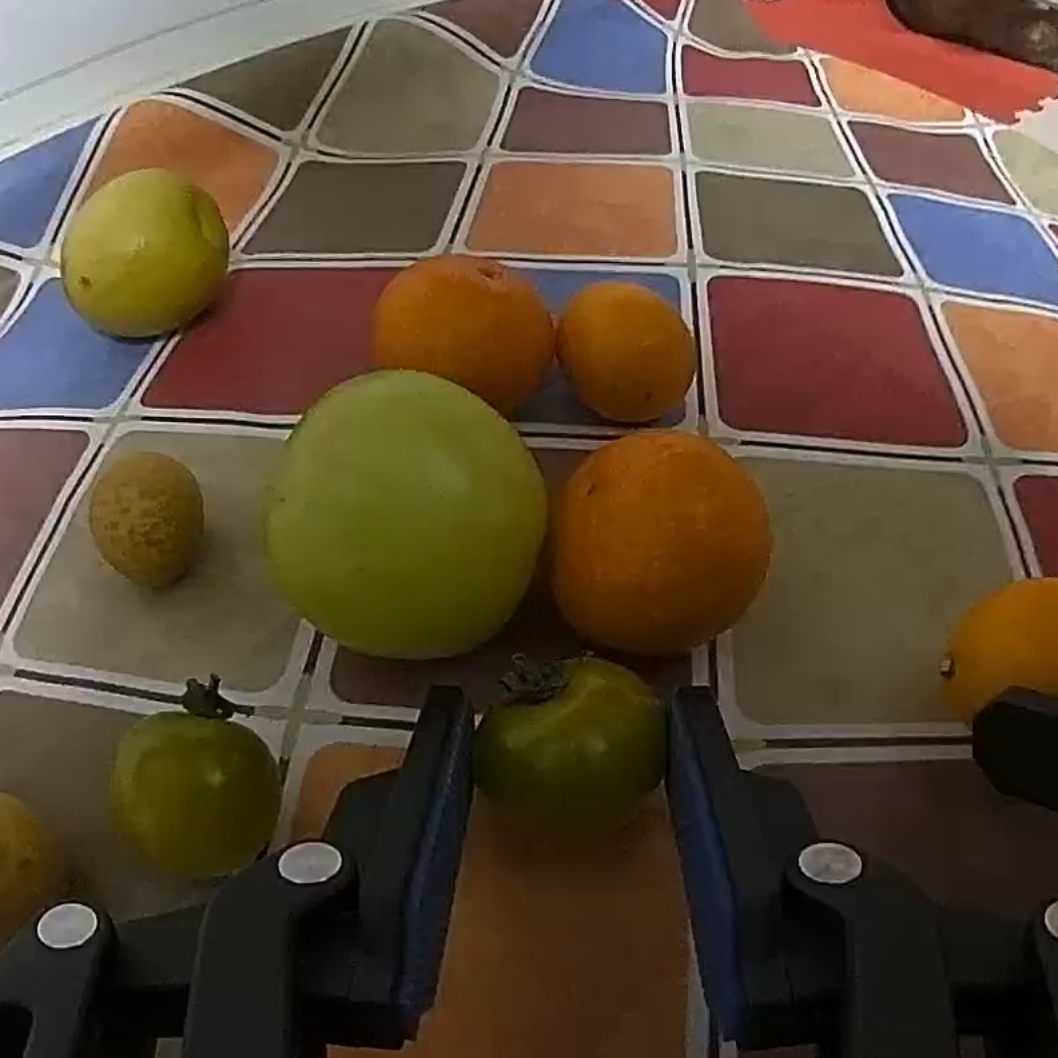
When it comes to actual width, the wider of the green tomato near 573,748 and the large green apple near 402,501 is the large green apple.
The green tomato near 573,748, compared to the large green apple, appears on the right side in the image.
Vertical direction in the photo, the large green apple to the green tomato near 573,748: down.
